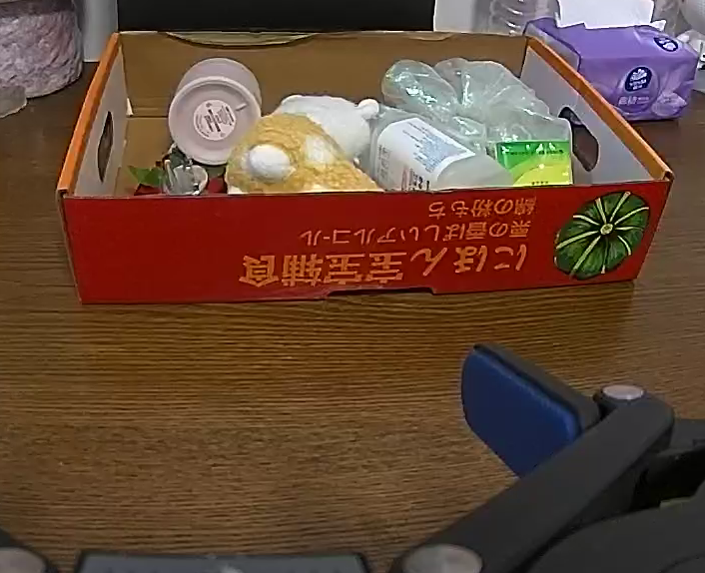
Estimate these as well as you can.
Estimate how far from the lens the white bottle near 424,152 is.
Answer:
about 40.9 centimetres
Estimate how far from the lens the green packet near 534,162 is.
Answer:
about 43.0 centimetres
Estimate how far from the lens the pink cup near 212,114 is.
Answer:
about 42.6 centimetres
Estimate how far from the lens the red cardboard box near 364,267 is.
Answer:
about 39.2 centimetres
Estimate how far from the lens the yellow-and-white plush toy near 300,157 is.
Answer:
about 39.4 centimetres
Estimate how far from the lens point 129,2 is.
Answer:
about 53.2 centimetres
